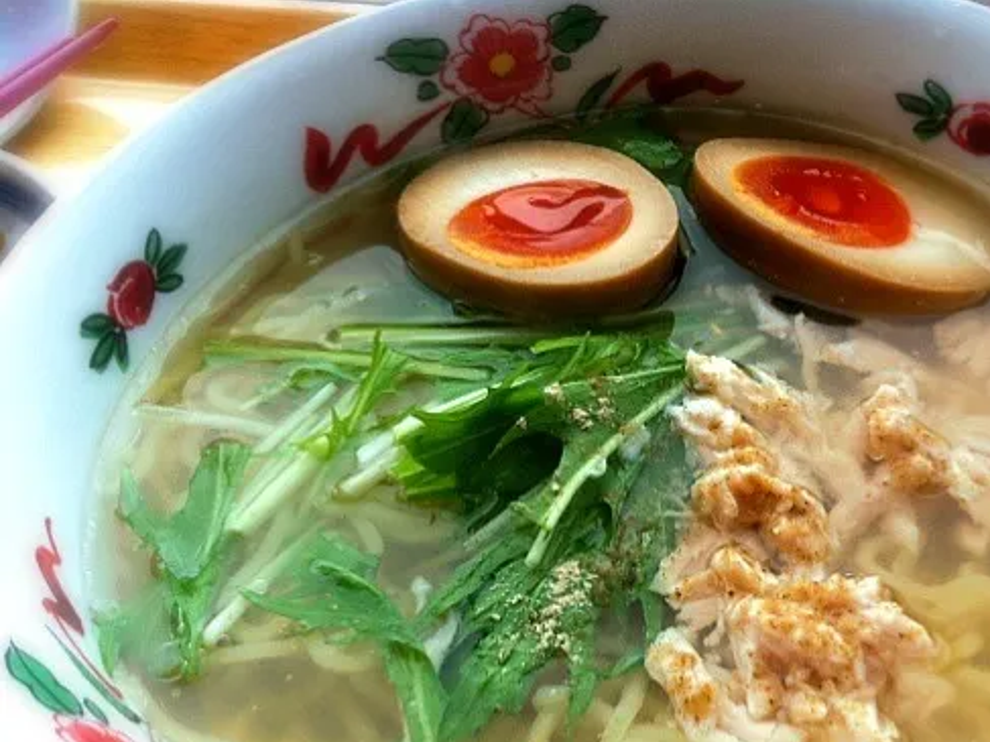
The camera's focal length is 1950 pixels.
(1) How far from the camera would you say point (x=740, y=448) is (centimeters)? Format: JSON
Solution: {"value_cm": 30.7}
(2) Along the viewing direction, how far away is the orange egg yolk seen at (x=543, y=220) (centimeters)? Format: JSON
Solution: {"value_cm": 33.8}
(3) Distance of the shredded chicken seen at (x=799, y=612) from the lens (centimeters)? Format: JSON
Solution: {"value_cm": 28.8}
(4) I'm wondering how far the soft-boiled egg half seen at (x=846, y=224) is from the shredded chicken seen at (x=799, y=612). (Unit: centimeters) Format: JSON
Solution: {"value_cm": 8.3}
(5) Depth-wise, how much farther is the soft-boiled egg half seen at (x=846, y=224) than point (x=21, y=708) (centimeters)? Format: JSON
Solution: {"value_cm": 8.8}
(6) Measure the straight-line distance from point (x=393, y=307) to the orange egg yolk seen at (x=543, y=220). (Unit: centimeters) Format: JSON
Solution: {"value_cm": 3.0}
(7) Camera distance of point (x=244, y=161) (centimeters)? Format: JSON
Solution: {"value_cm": 32.8}
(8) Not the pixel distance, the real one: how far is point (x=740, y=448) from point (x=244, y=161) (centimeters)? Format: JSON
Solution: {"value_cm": 9.8}
